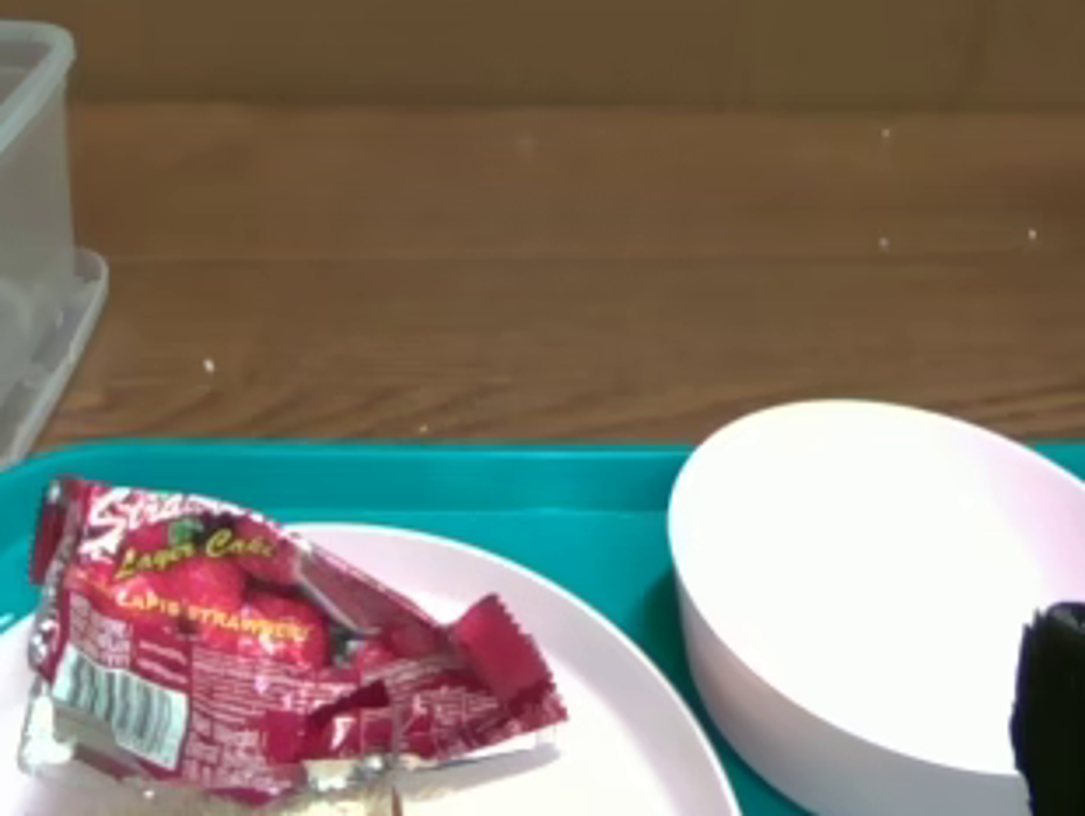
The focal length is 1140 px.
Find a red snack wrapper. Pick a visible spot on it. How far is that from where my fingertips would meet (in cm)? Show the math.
Where the fingertips would meet: at (467, 648), depth ≈ 9.5 cm
Red snack wrapper: at (239, 663), depth ≈ 26.7 cm
Forward = object depth − fingertip depth = 26.7 − 9.5 = 17.2 cm
Right of the fingertips ≈ -5.5 cm
Down from the fingertips ≈ 6.5 cm
Straight-line distance = √(forward² + right² + down²) = √(17.2² + (-5.5)² + 6.5²) = 19.2 cm
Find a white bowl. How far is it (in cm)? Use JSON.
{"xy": [883, 534], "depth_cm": 32.0}
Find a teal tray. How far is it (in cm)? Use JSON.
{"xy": [558, 506], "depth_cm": 34.6}
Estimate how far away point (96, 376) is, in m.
0.398
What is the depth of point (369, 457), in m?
0.344
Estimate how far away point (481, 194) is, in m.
0.531
